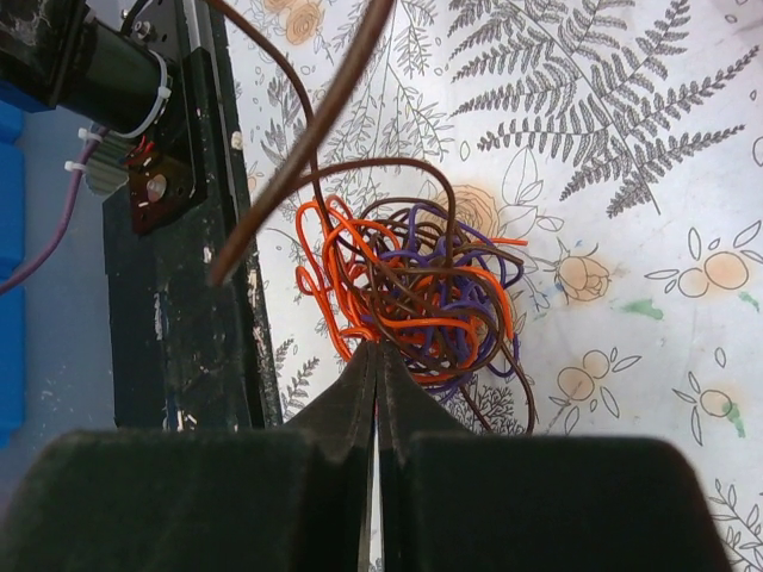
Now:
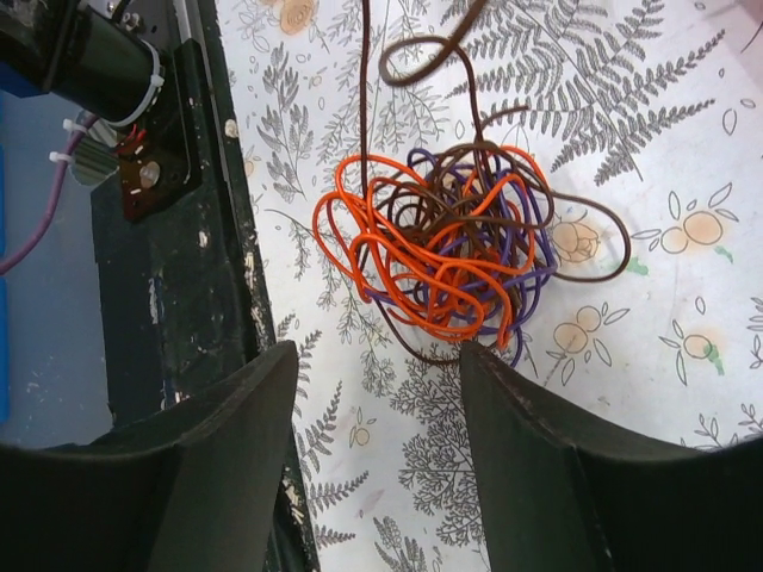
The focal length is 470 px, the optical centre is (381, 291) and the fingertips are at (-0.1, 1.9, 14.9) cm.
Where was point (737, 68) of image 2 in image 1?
out of view
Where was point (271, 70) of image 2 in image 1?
[276, 82]
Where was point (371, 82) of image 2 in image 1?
[375, 97]
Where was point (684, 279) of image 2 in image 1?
[703, 327]
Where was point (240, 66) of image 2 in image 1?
[246, 77]
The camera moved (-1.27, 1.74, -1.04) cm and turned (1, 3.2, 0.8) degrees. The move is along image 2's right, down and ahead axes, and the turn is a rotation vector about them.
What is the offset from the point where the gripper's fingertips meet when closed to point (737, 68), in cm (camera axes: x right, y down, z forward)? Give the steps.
Same point in image 1: out of view, so can't triangulate
Depth ≈ 17.2 cm
Right of the camera ≈ 13.2 cm
Down from the camera ≈ -8.3 cm
Offset = (right, down, depth) − fingertips = (13.2, -8.3, 17.2) − (-0.1, 1.9, 14.9) = (13.3, -10.2, 2.3) cm
If I closed now, would that point be between the fingertips? no
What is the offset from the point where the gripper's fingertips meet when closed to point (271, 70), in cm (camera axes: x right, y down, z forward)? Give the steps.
Same point in image 1: (276, 82)
Lens distortion: small
Corrected for the turn = (276, 82) rotated by (-1, -3.2, -0.8) degrees = (246, 91)
Shift in x = 246 − 271 = -25 px
Pixels from centre = 246 − 381 = -135 px
Depth = (focal length × move right − pixels from centre × move ahead) ÷ shift = (470 × (-1.27) − (-135) × (-1.04)) ÷ (-25) = (-596.9 − 140.4) ÷ (-25) = -737.3 ÷ (-25) = 29.5 cm
Right of the camera ≈ -7.0 cm
Down from the camera ≈ -14.0 cm
Offset = (right, down, depth) − fingertips = (-7.0, -14.0, 29.5) − (-0.1, 1.9, 14.9) = (-6.9, -15.9, 14.6) cm
If I closed now, would that point be between the fingertips? no
